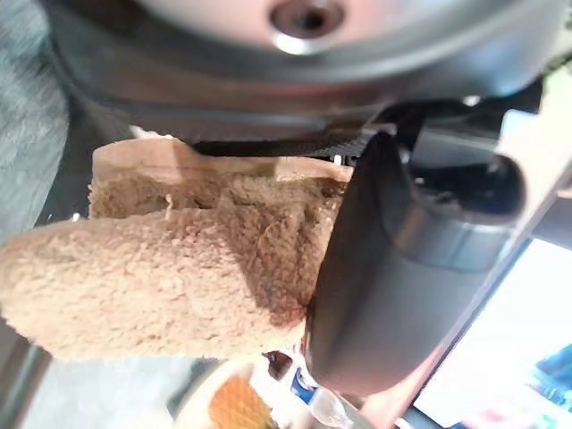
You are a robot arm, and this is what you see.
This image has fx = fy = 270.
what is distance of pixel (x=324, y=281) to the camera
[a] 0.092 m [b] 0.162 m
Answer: a
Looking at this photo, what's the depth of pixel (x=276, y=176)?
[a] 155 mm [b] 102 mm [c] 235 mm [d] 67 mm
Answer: b
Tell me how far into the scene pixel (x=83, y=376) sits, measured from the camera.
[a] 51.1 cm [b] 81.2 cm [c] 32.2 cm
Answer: c
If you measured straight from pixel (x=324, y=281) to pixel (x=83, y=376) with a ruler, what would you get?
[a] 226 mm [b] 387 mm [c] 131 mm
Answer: b
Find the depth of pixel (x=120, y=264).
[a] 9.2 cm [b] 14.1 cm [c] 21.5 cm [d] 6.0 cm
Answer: a
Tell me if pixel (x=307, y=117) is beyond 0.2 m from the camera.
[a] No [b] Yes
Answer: a
